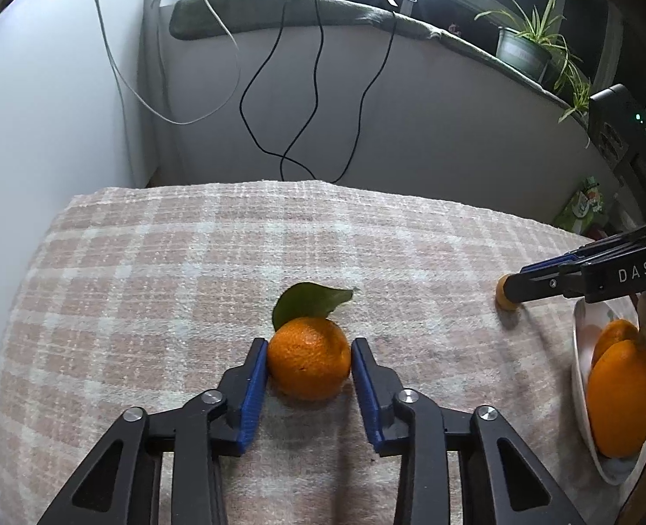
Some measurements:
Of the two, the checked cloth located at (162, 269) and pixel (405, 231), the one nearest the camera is the checked cloth located at (162, 269).
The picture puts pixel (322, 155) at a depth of 480 millimeters.
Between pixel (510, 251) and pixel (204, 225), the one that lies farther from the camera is pixel (510, 251).
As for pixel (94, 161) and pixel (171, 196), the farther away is pixel (94, 161).
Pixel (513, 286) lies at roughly 148 millimeters from the camera.
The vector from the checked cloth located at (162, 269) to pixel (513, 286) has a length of 225 millimeters.
